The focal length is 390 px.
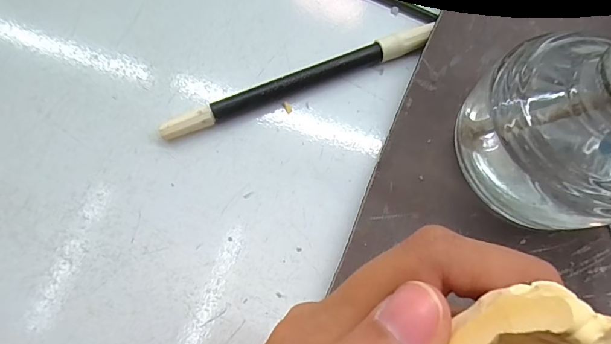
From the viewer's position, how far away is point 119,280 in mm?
158

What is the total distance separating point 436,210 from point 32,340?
6.75 inches

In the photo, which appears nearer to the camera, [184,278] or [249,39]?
[184,278]

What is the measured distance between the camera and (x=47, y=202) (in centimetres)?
16.6

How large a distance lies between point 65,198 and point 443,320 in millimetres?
158

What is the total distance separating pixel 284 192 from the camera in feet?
0.563

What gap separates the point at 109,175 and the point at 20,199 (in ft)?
0.121

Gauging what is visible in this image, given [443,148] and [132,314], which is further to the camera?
[443,148]

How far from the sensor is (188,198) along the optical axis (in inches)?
6.65

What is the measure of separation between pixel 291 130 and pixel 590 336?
0.136 metres

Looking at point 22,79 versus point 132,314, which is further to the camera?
point 22,79

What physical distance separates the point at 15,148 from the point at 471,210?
20.2 centimetres

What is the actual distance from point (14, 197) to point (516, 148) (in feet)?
0.682

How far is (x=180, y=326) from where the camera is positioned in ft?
0.510

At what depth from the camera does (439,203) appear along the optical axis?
0.170 meters

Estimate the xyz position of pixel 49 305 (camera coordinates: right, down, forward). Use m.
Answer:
(-0.101, 0.053, 0.154)

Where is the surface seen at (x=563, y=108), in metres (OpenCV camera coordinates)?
(0.092, -0.023, 0.139)

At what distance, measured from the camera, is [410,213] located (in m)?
0.167

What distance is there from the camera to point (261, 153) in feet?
0.578

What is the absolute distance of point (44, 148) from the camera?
17.2 cm

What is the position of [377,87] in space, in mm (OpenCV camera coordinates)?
(35, -41, 189)
